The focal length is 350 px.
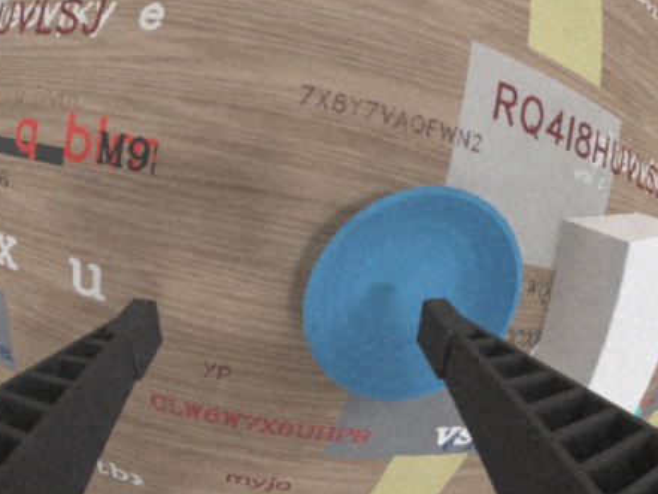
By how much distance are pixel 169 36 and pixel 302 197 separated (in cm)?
8.1

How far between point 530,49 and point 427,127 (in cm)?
6.7

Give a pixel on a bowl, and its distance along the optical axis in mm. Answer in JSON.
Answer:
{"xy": [393, 284], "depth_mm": 141}

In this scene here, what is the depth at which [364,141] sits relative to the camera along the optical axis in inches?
5.01

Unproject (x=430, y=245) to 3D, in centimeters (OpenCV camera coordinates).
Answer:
(4.1, 0.0, 13.8)

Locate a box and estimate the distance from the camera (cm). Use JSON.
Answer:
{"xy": [613, 302], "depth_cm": 11.5}

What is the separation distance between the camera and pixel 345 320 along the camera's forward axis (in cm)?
14.1

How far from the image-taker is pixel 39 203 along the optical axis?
11.7 cm

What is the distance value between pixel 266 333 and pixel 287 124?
85 mm

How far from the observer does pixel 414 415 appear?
0.170 meters

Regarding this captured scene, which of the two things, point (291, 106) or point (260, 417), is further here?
point (260, 417)

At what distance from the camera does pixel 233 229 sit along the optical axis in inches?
5.16

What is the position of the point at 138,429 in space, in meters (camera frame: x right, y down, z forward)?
(-0.100, 0.103, 0.156)

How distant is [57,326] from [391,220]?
16.2 cm

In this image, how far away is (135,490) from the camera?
174mm

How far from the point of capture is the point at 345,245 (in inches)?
4.84

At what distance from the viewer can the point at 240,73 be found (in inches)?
4.51
